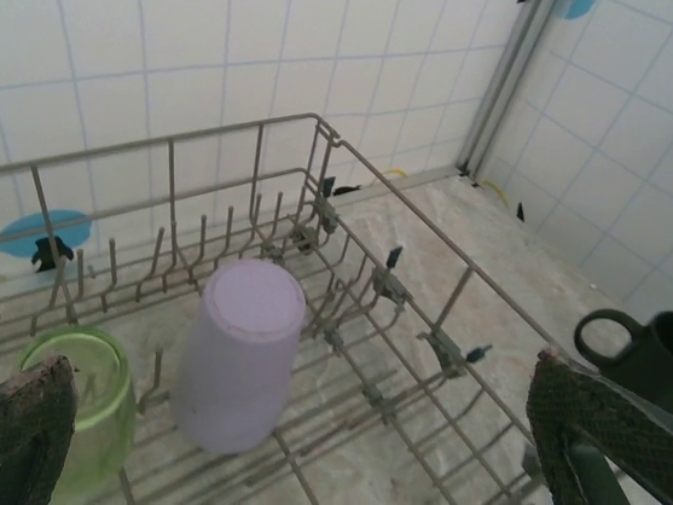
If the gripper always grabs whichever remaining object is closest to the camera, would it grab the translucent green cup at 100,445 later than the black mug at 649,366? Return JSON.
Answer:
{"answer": "no"}
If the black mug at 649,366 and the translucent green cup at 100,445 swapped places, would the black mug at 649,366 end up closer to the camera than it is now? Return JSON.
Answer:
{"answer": "yes"}
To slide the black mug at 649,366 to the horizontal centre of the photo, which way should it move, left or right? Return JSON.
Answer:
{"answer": "left"}
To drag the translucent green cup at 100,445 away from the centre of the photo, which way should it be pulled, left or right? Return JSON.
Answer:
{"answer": "left"}
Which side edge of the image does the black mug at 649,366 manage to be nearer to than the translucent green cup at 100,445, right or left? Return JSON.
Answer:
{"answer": "right"}
